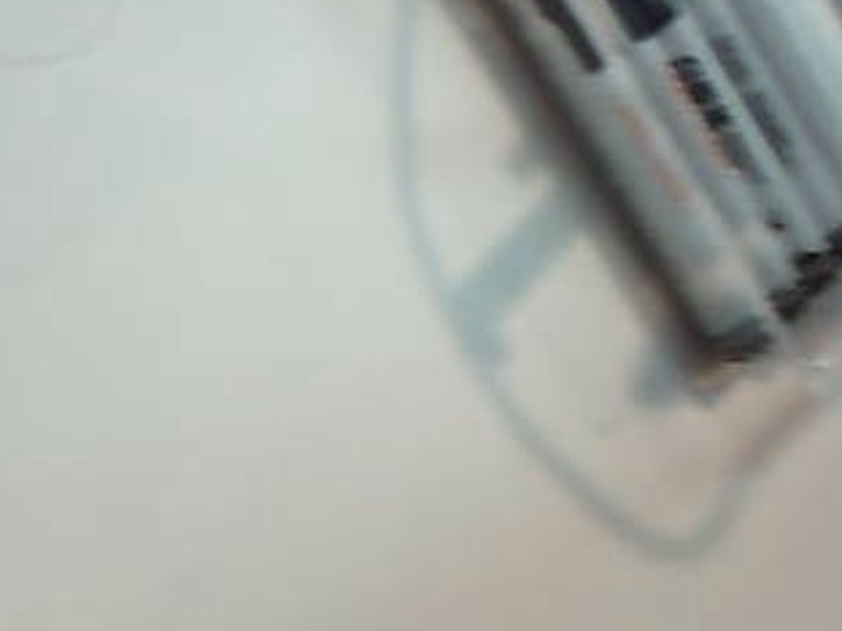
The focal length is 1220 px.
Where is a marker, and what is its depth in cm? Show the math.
Location: (651, 179)
Edge pixels: (574, 114), (631, 78)
Size in pixels = sqrt((631 - 574)^2 + (114 - 78)^2) = 67 px
Physical size: about 1.6 cm
Distance = focal length * physical size / size in pixels = 1220 * 1.6 / 67 = 29.1 cm
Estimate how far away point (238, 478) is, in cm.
23.4
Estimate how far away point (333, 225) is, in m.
0.259
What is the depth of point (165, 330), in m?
0.233
